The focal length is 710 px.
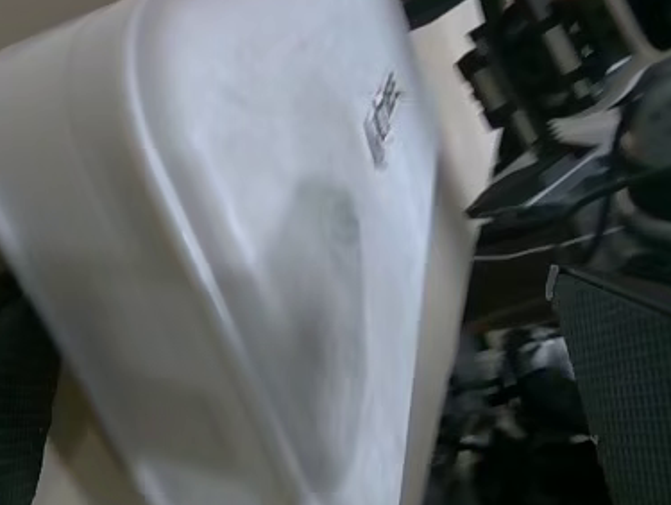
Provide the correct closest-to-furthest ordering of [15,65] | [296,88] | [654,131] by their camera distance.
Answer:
[15,65] < [296,88] < [654,131]

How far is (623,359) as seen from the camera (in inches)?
3.45

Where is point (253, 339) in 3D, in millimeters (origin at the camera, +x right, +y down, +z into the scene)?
(-9, 9, 73)

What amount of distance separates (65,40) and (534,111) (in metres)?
0.254

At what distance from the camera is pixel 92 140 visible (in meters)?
0.065

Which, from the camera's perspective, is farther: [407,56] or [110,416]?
[407,56]

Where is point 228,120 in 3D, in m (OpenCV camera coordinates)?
(-0.012, -0.014, 0.075)

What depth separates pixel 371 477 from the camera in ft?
0.307

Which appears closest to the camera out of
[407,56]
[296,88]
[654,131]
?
[296,88]

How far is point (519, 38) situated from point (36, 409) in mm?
255

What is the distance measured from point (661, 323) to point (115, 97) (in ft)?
0.204

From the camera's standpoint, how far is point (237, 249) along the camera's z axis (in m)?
0.072

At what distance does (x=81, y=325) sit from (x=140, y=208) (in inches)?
0.67

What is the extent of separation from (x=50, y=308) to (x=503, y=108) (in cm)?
25.6

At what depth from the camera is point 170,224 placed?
0.220 feet

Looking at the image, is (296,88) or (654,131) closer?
(296,88)

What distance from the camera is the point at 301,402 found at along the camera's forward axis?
0.256ft

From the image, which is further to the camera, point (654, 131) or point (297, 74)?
point (654, 131)

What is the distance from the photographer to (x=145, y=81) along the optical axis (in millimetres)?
64

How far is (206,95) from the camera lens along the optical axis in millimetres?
72

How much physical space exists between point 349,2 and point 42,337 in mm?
92

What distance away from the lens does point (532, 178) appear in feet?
0.982

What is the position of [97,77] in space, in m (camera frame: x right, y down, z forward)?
(-0.022, -0.016, 0.064)
